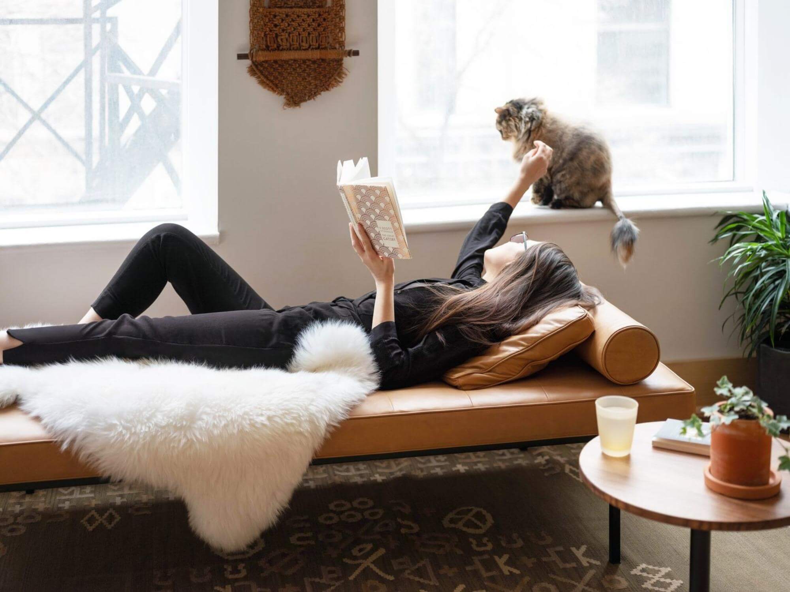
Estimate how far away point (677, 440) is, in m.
1.62
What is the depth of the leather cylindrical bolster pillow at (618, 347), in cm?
204.5
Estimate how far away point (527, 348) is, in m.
2.08
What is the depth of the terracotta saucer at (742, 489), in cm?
142.5
